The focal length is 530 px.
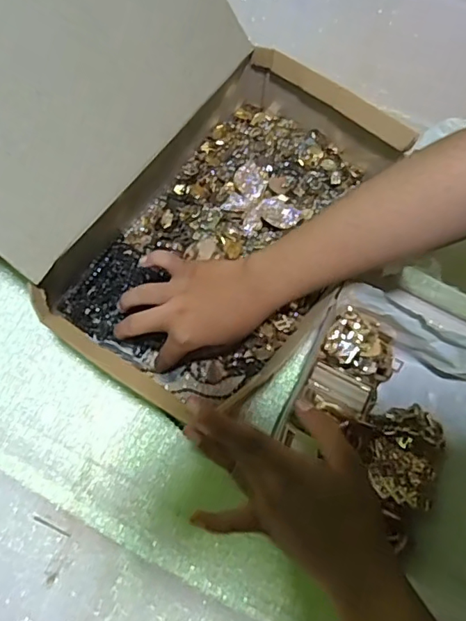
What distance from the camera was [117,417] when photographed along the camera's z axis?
51.6 cm

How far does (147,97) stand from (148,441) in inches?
12.52

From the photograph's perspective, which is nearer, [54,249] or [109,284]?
[54,249]

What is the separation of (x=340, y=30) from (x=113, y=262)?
0.409 m

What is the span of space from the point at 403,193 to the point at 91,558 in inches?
15.49

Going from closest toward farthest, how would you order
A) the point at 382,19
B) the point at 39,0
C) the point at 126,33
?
the point at 39,0 → the point at 126,33 → the point at 382,19

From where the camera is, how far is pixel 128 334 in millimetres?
449

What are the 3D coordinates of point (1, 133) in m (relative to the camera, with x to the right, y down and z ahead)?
(-0.180, -0.137, 0.385)

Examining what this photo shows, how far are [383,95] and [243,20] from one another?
203mm

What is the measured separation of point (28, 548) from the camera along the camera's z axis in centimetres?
48.1

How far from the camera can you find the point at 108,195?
0.449m

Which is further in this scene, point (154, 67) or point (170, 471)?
point (170, 471)

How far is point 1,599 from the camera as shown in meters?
0.469

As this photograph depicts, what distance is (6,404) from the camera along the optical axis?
1.693 ft

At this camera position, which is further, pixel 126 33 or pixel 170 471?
pixel 170 471

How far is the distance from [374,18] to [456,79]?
0.126m

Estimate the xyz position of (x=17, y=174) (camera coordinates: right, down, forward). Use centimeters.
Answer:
(-17.3, -10.8, 40.0)

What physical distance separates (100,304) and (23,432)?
141mm

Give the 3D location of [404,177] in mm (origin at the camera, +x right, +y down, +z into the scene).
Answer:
(114, -90, 353)

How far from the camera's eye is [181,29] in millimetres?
451

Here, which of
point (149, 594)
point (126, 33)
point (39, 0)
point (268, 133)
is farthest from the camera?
point (268, 133)

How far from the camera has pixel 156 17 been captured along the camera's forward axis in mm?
436

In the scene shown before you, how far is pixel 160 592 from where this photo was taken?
47.2cm
